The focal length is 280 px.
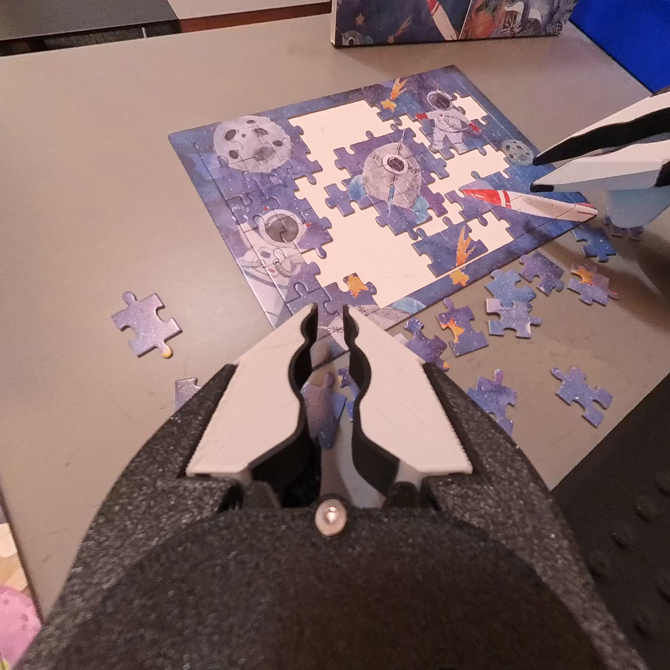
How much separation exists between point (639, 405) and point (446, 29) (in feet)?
1.323

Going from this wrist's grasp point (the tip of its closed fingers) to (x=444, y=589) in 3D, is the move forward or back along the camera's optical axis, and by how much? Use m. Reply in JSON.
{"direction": "back", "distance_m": 0.110}

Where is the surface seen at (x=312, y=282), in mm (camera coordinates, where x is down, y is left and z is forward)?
(-36, 15, 192)

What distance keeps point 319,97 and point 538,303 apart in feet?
0.850

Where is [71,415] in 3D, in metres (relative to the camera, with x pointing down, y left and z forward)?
(0.042, 0.138, 0.147)

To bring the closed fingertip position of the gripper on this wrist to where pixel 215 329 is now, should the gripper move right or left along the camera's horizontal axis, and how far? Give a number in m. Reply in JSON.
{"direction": "left", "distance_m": 0.073}

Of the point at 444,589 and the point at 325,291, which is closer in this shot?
the point at 444,589

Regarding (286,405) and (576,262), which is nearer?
(286,405)

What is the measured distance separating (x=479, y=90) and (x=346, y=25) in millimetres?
148

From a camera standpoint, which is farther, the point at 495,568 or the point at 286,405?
the point at 286,405

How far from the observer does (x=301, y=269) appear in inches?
7.63

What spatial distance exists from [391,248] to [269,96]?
0.180m

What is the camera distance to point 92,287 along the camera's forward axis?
0.561 feet

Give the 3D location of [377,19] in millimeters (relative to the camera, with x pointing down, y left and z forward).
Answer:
(-310, -41, 275)

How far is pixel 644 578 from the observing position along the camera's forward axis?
135 mm

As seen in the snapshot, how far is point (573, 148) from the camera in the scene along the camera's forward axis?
0.662 ft

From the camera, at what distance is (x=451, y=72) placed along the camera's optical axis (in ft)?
0.966

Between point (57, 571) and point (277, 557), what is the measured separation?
157mm

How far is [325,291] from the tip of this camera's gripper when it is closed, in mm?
42

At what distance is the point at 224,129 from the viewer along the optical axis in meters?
0.228

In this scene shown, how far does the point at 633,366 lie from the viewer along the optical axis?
0.662 ft

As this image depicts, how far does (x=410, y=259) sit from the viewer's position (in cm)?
21.0

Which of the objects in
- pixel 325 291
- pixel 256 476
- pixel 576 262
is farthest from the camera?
pixel 576 262

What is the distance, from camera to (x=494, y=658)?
0.037 m

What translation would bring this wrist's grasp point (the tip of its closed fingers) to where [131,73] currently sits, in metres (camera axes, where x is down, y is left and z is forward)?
(-0.204, 0.170, 0.082)

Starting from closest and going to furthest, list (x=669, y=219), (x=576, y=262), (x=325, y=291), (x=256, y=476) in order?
(x=256, y=476) → (x=325, y=291) → (x=576, y=262) → (x=669, y=219)

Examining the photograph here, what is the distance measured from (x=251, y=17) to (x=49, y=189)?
0.268m
